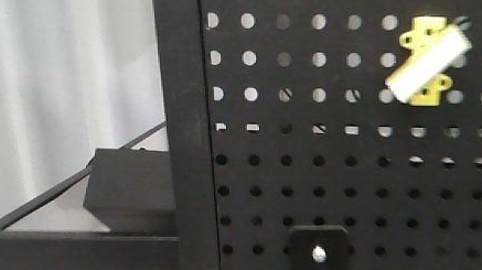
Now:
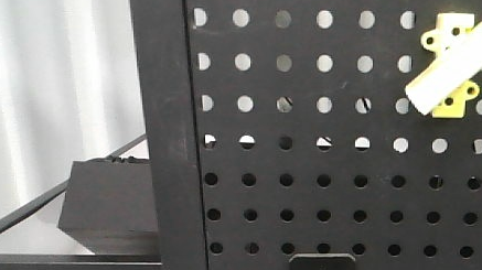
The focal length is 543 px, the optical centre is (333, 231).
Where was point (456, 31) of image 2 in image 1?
[429, 32]
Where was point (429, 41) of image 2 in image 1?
[407, 40]
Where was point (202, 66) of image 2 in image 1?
[214, 62]
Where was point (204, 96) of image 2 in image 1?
[215, 87]
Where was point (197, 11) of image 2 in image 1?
[211, 15]
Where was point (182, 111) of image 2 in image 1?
[197, 101]
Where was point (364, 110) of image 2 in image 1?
[353, 100]
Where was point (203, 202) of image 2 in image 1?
[214, 180]
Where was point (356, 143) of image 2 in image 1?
[347, 129]
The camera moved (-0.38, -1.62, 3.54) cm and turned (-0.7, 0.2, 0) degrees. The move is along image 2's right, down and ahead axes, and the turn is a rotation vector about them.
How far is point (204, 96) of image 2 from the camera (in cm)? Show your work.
In image 1: (215, 87)
Lens distortion: small
Corrected for the turn = (215, 87) rotated by (0.7, -0.2, 0) degrees = (213, 80)
Shift in y = 80 - 96 = -16 px
Pixels from centre = 80 - 231 = -151 px
Depth = (focal length * move down - pixels from centre * move ahead) / shift = (543 * (-1.62) - (-151) * 3.54) / (-16) = (-879.66 - (-534.54)) / (-16) = -345.12 / (-16) = 21.6 cm
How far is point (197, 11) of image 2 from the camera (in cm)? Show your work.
In image 1: (211, 15)
Lens distortion: small
Corrected for the turn = (211, 15) rotated by (0.7, -0.2, 0) degrees = (208, 7)
Shift in x = 208 - 197 = 11 px
Pixels from centre = 208 - 333 = -125 px
Depth = (focal length * move right - pixels from centre * move ahead) / shift = (543 * (-0.38) - (-125) * 3.54) / 11 = (-206.34 - (-442.5)) / 11 = 236.16 / 11 = 21.5 cm
